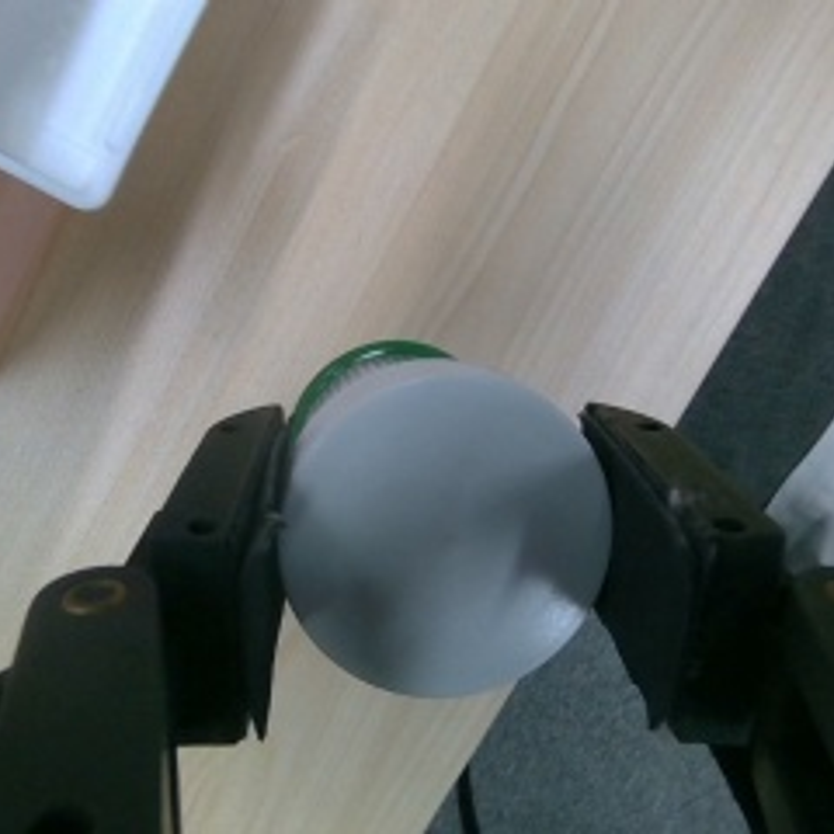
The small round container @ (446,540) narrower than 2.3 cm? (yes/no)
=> No.
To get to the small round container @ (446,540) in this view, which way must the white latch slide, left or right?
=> Right.
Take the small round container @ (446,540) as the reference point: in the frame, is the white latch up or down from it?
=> Up.
